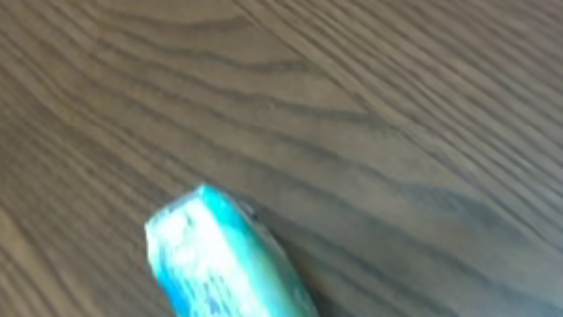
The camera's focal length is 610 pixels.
[request] depth from camera for the surface at (381, 297)
[reply] ~19.9 cm
[request] How far is the surface at (179, 188) from me, looking through this camera?
[reply] ~22.4 cm
[request] How far away from the viewer does the surface at (0, 2) sit?
[reply] ~26.7 cm
[request] What depth would a depth sensor at the camera report for the surface at (83, 150)?
[reply] ~23.6 cm
[request] Say how far the surface at (381, 297) is from the surface at (83, 150).
[reply] ~12.6 cm
[request] So how far away from us is the surface at (340, 79) in this picture?
[reply] ~22.5 cm
[request] What's the depth of the surface at (6, 53) in this frame?
[reply] ~25.8 cm
